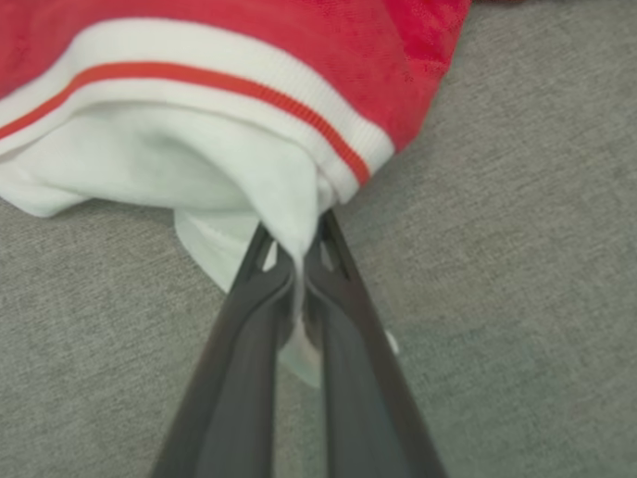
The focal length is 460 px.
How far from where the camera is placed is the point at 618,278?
127 mm

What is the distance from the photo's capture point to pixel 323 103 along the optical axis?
0.096 metres

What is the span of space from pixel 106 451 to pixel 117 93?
10.0 centimetres

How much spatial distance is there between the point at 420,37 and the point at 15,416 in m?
0.162

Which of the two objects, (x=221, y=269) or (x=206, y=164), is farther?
(x=221, y=269)

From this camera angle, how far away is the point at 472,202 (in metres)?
0.131

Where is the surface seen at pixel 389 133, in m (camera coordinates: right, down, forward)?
(0.017, -0.025, 0.106)

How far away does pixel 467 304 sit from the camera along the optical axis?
12.8cm

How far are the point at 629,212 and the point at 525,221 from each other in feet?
0.092

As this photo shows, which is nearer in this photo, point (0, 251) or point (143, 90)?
point (143, 90)

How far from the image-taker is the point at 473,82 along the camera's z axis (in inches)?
5.31

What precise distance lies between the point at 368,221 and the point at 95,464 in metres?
0.104

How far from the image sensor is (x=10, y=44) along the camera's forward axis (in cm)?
11.5

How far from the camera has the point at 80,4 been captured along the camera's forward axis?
0.321 feet

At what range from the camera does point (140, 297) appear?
5.25 inches

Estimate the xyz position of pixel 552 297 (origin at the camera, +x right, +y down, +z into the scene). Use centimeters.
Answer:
(6.3, 1.5, 12.8)

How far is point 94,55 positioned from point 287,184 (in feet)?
0.179

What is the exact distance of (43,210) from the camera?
0.134 metres

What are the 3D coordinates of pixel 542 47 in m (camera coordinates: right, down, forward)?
(0.068, -0.058, 0.135)

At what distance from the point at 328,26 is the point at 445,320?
3.25 inches

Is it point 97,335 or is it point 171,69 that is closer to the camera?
point 171,69
